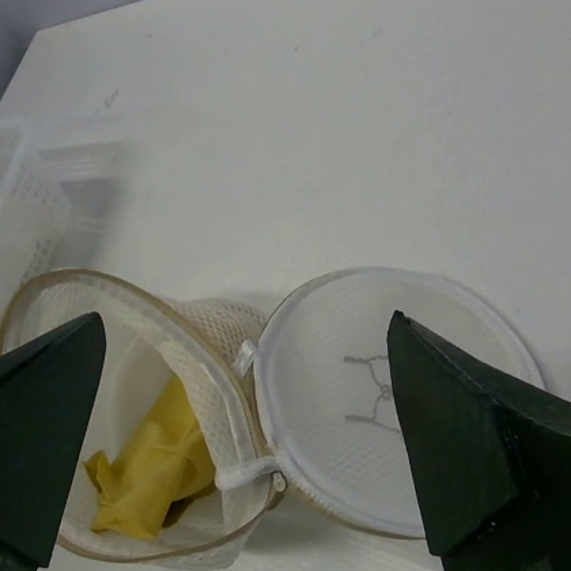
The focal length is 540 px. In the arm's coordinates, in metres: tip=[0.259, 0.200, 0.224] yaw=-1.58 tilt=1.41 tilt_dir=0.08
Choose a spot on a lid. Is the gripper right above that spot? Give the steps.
Lid: pixel (322, 374)
Spot straight below the gripper: (428, 453)
Offset right in the image ≈ -0.041 m
Offset up in the image ≈ 0.039 m
Image right, in the arm's axes = (cos(yaw), sin(yaw)) = (cos(-1.58), sin(-1.58)) = (-0.009, -1.000)
Image up, in the arm's axes = (-sin(yaw), cos(yaw)) = (1.000, -0.009)
Move = offset right × image right + offset up × image up = -0.041 × (-0.009, -1.000) + 0.039 × (1.000, -0.009) = (0.039, 0.041) m
New position = tip + move = (0.259, 0.200) + (0.039, 0.041) = (0.298, 0.241) m
Distance to move = √(0.039² + 0.041²) = 0.057 m
Lined up (within 0.02 m)? 0.057 ≥ 0.02, so no
